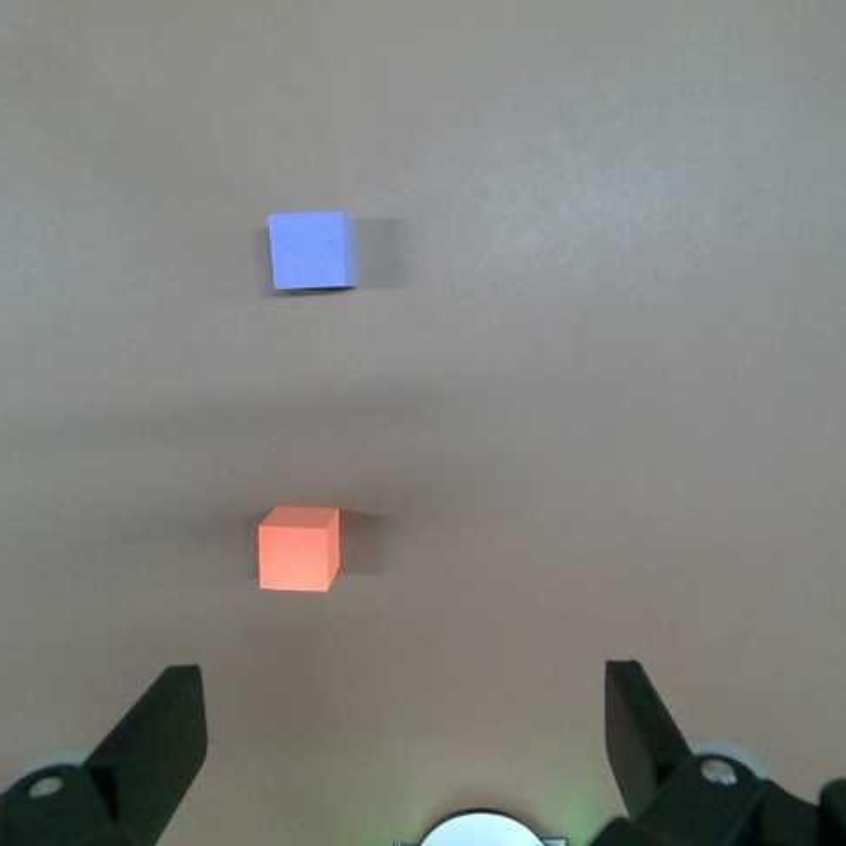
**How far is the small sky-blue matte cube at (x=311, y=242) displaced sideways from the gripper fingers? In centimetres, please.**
9.7 centimetres left

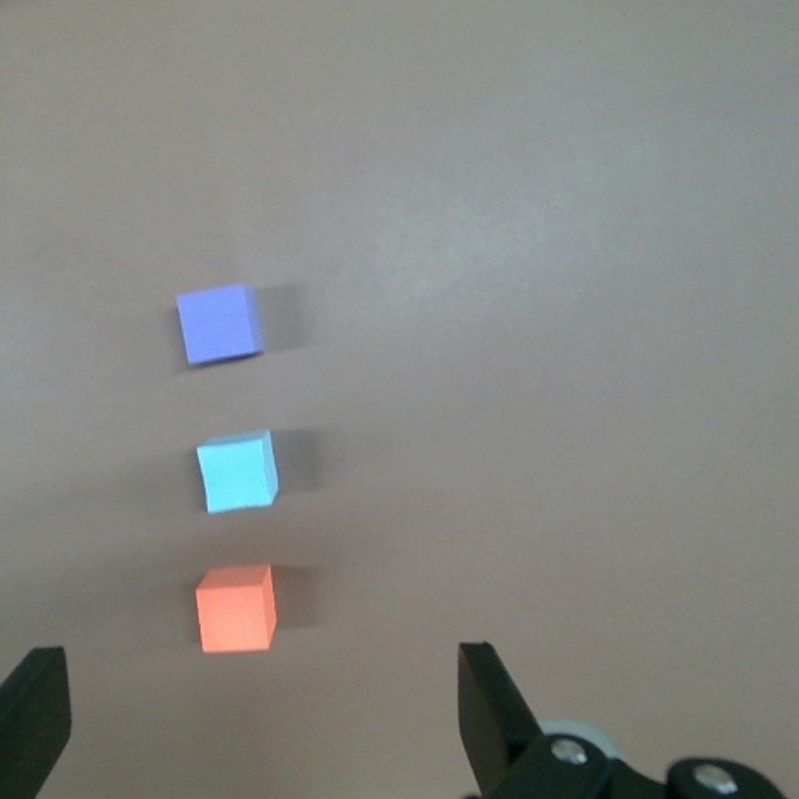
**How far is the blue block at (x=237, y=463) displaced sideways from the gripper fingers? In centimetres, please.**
4.7 centimetres left

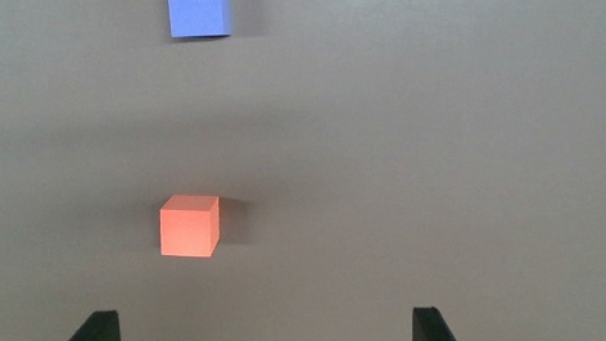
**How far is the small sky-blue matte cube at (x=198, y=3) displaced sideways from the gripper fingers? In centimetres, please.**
9.7 centimetres left

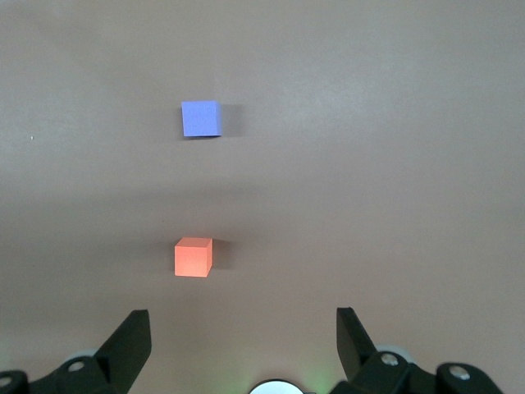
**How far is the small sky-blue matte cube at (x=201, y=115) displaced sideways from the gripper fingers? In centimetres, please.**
9.5 centimetres left

